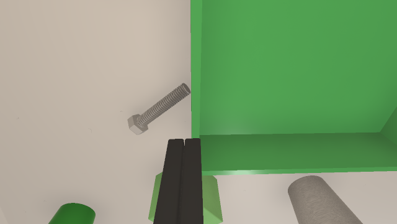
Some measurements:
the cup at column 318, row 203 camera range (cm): 22.7
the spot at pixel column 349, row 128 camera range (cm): 21.6
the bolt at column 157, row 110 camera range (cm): 18.0
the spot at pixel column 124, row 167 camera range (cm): 23.9
